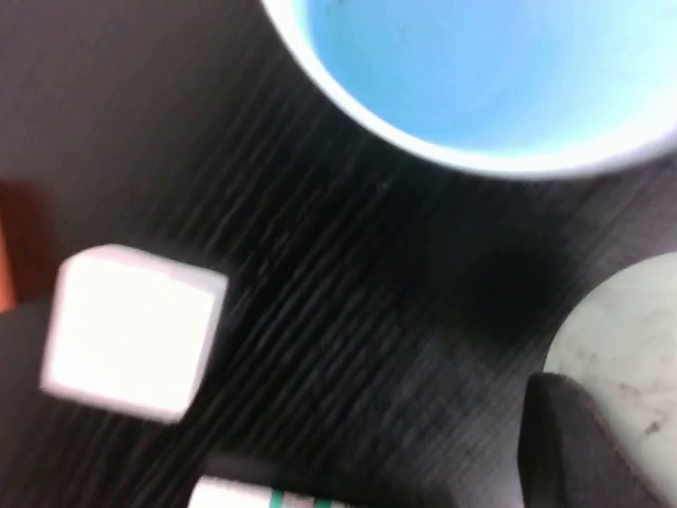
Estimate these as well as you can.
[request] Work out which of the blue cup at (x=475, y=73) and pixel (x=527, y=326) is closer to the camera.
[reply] The blue cup at (x=475, y=73)
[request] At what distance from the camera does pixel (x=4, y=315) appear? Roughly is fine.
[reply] 7 in
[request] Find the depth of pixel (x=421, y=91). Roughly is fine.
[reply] 6 in
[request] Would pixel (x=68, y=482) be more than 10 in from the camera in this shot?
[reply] No
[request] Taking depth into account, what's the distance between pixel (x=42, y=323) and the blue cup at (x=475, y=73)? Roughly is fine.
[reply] 5 in
